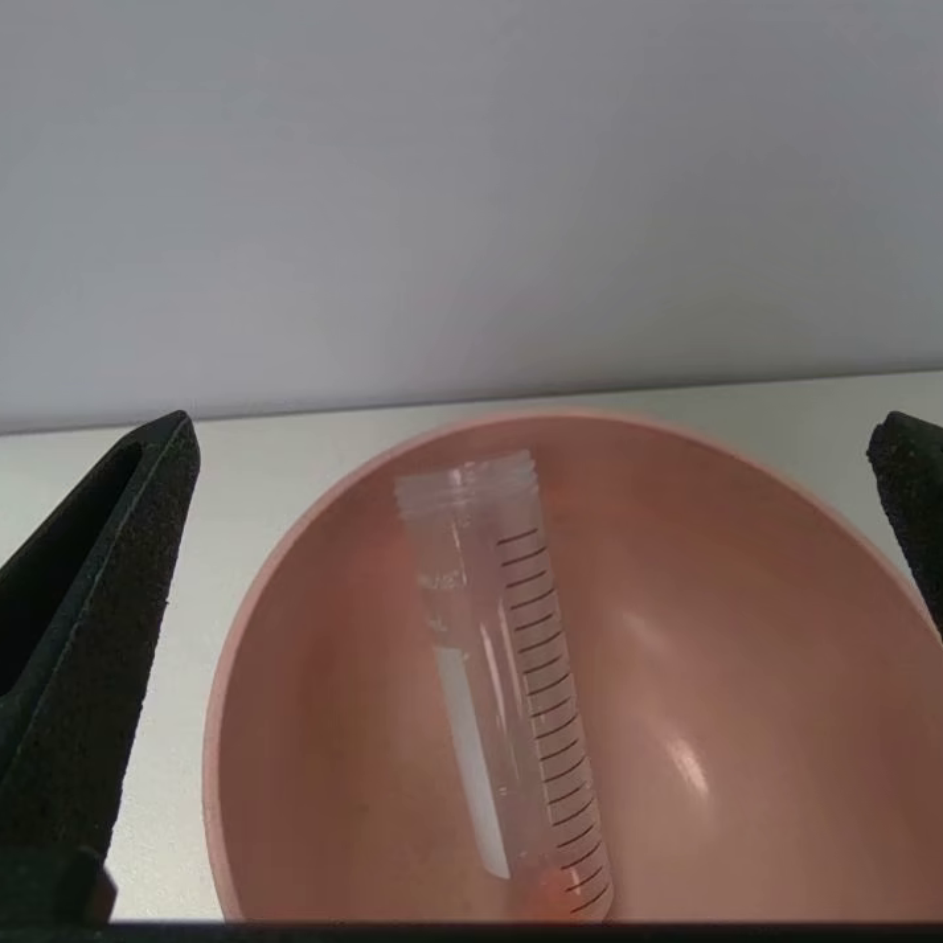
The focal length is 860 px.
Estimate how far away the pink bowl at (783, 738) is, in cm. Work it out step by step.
Physical span ≈ 11.0 cm
Opposite edges: (611, 417), (611, 865)
Span in the image = 865 - 417 = 448 px
Depth = focal length * physical span / span in the image = 860 * 11.0 / 448 = 21.1 cm
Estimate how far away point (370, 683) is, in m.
0.21
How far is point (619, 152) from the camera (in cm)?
22.3
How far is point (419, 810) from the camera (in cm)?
20.7
